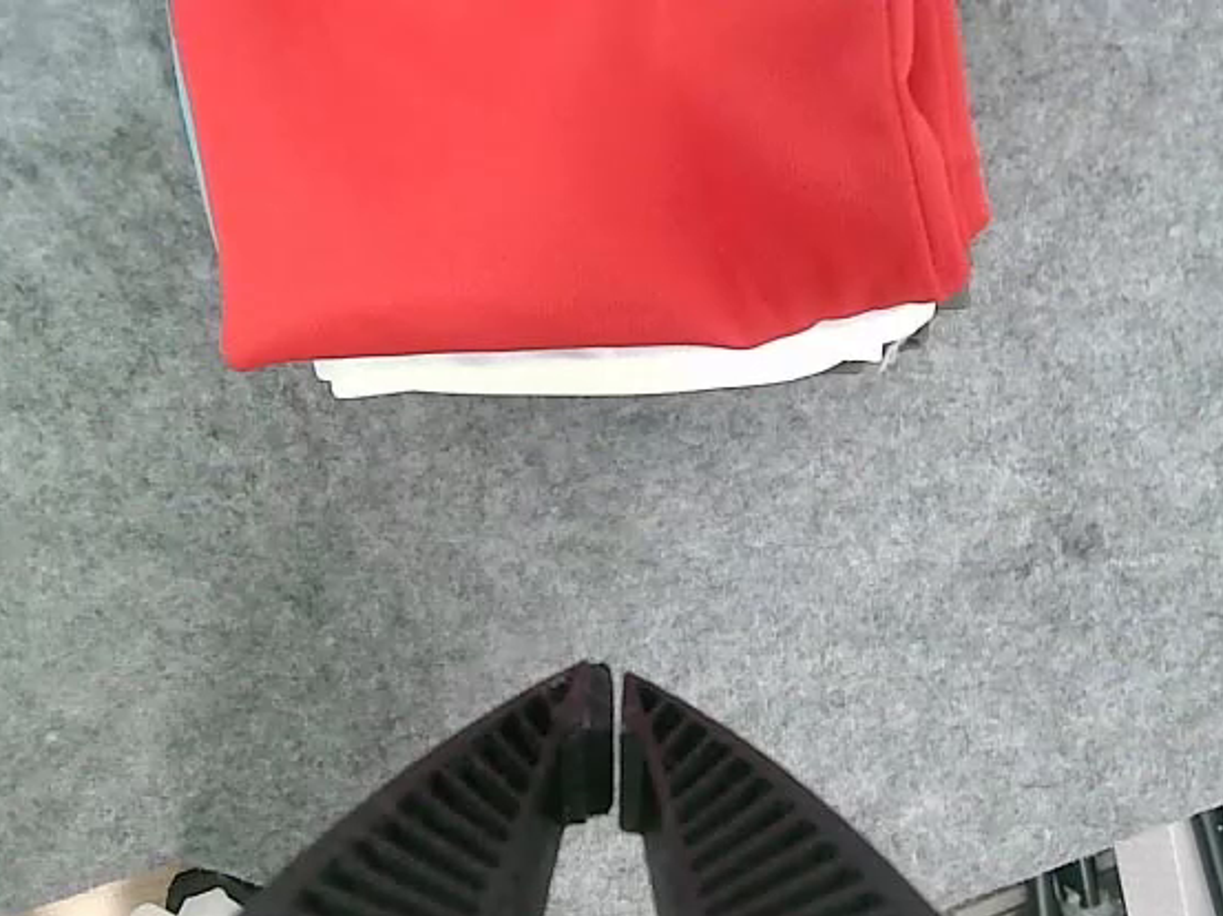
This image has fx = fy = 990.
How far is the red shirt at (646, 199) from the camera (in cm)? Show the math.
Real size: about 13.8 cm
Edge pixels: (204, 199), (987, 199)
Size in pixels = 987 - 204 = 783 px
Depth = focal length * real size / size in pixels = 990 * 13.8 / 783 = 17.4 cm
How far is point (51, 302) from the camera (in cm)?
23.3
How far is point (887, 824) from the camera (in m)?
0.30
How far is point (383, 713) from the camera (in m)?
0.27
